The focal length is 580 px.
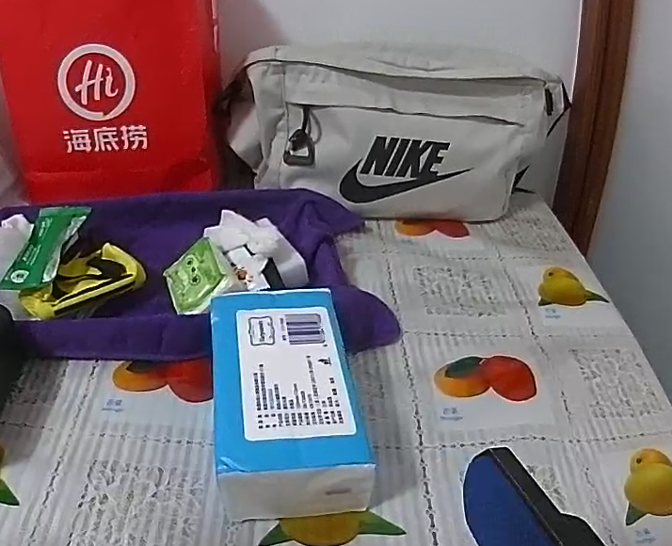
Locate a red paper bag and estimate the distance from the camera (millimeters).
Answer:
(108, 86), 543 millimeters

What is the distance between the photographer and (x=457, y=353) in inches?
18.42

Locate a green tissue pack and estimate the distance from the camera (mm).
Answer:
[193, 283], 460 mm

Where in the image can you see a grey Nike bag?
[395, 133]

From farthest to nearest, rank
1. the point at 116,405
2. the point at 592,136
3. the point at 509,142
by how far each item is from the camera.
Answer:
the point at 592,136, the point at 509,142, the point at 116,405

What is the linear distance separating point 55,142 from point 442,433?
496 millimetres

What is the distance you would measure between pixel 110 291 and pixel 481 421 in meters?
0.317

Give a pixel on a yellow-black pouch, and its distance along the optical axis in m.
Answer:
(89, 283), 0.456 m

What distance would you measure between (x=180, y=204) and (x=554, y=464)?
437 mm

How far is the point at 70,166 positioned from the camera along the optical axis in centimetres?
59.1

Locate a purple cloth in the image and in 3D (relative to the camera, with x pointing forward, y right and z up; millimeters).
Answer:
(113, 335), at (415, -168, -48)

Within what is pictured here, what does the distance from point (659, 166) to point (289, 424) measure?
1.882ft

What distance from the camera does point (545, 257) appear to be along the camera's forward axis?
604 mm

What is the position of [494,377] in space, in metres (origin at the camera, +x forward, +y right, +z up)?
(0.446, 0.128, -0.081)

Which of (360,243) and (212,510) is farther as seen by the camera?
(360,243)

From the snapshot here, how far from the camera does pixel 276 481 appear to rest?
305mm

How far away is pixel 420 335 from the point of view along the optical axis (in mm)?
484

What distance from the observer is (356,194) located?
2.013ft

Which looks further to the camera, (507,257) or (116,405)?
(507,257)

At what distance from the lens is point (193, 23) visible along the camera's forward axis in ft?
1.715

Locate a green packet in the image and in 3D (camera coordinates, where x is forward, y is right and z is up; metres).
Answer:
(42,250), at (0.466, -0.258, 0.021)

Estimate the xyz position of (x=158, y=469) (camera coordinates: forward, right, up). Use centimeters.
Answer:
(35.4, -11.4, -13.0)

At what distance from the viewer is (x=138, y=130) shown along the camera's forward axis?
1.886ft
